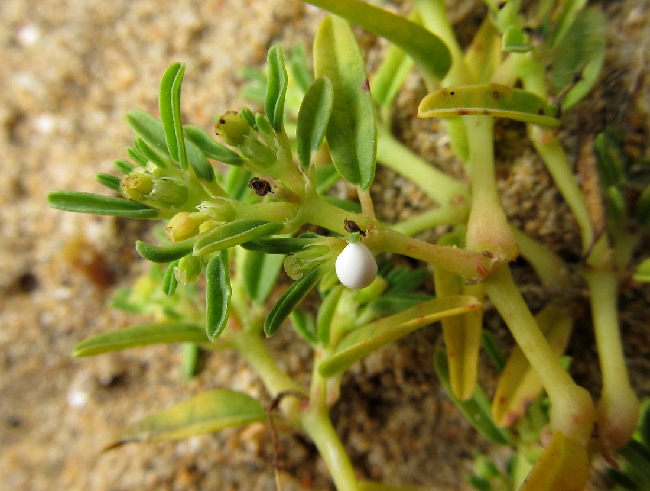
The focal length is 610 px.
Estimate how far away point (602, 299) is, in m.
0.039
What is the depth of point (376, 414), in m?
0.050
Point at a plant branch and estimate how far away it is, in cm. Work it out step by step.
Pixel: (542, 358)
Edges: (493, 273), (587, 439)
Span in the image = √((587 - 493)² + (439 - 273)²) = 191 px
True span ≈ 1.0 cm
Distance = focal length × true span / span in the image = 610 × 1.0 / 191 = 3.2 cm
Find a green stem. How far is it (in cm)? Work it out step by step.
Pixel: (554, 148)
Edges: (521, 54), (587, 249)
Span in the image = √((587 - 521)² + (249 - 54)²) = 206 px
True span ≈ 1.3 cm
Distance = focal length × true span / span in the image = 610 × 1.3 / 206 = 3.8 cm
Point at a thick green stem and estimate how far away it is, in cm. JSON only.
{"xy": [397, 241], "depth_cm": 3.1}
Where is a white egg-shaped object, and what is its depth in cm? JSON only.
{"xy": [356, 266], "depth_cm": 2.9}
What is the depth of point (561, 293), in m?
0.040
